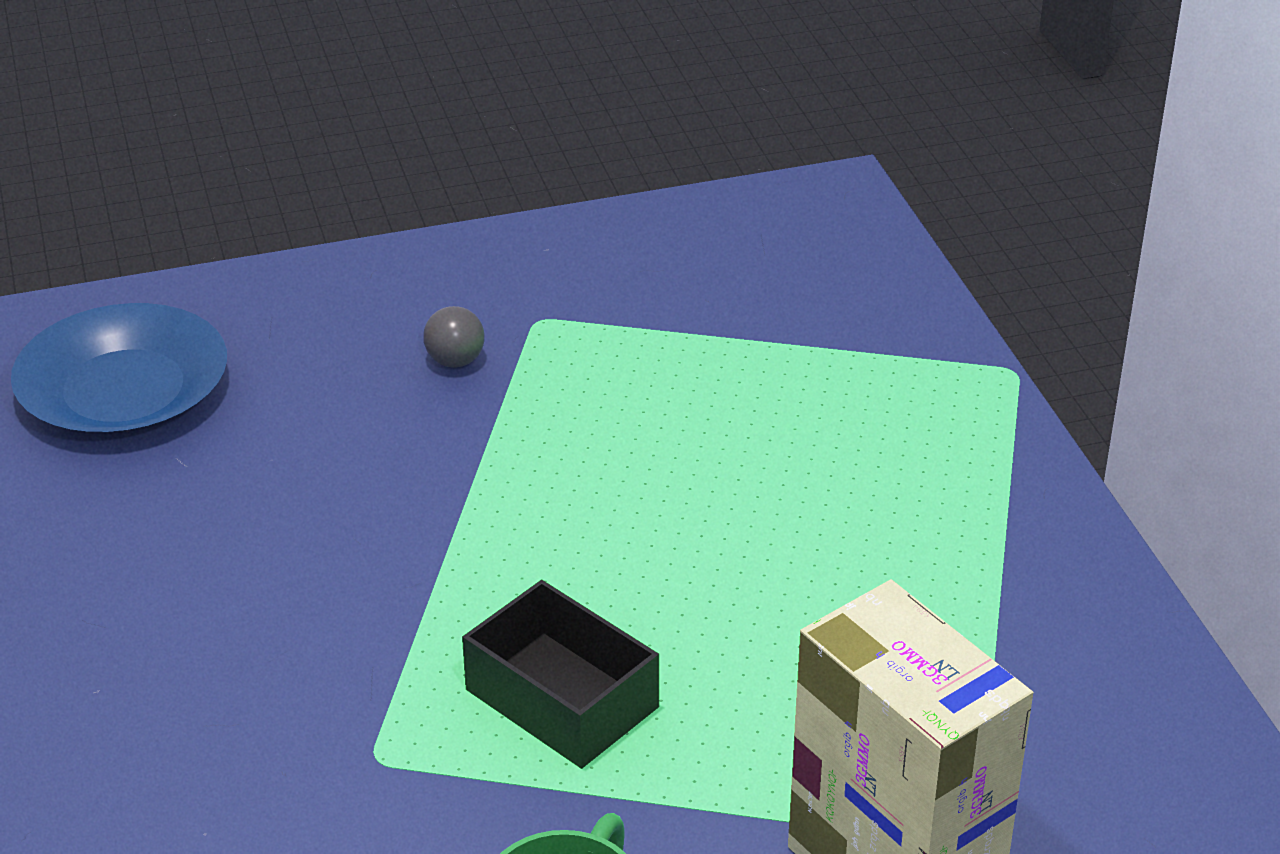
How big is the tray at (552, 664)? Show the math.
Real size ~ 10.9 cm
Edges: (485, 619), (638, 723)
Size in pixels = sqrt((638 - 485)**2 + (723 - 619)**2) = 185 px
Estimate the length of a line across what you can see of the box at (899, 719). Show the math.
Real size ~ 12.5 cm
Edges: (795, 713), (1027, 727)
Size in pixels = sqrt((1027 - 795)**2 + (727 - 713)**2) = 232 px
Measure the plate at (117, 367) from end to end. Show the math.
Real size ~ 14.6 cm
Edges: (12, 385), (226, 349)
Size in pixels = sqrt((226 - 12)**2 + (385 - 349)**2) = 217 px
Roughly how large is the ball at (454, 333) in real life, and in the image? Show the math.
Real size ~ 4.2 cm
Edges: (454, 306), (454, 366)
Size in pixels = 366 - 306 = 60 px
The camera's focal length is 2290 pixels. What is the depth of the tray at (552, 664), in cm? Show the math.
Distance = focal length * real size / size in pixels = 2290 * 10.9 / 185 = 134.9 cm
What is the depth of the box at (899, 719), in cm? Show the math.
Distance = focal length * real size / size in pixels = 2290 * 12.5 / 232 = 123.4 cm
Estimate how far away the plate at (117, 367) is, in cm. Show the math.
Distance = focal length * real size / size in pixels = 2290 * 14.6 / 217 = 154.1 cm
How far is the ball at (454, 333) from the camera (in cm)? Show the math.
Distance = focal length * real size / size in pixels = 2290 * 4.2 / 60 = 160.3 cm
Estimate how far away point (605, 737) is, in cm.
131.7
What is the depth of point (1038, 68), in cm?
322.5
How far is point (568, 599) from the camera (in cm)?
135.8
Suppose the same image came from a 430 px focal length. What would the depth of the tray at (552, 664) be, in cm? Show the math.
Distance = focal length * real size / size in pixels = 430 * 10.9 / 185 = 25.3 cm
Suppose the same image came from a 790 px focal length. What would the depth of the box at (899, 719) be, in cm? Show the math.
Distance = focal length * real size / size in pixels = 790 * 12.5 / 232 = 42.6 cm
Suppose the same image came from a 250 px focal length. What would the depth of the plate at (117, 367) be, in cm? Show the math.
Distance = focal length * real size / size in pixels = 250 * 14.6 / 217 = 16.8 cm
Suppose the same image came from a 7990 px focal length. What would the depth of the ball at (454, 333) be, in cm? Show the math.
Distance = focal length * real size / size in pixels = 7990 * 4.2 / 60 = 559.3 cm
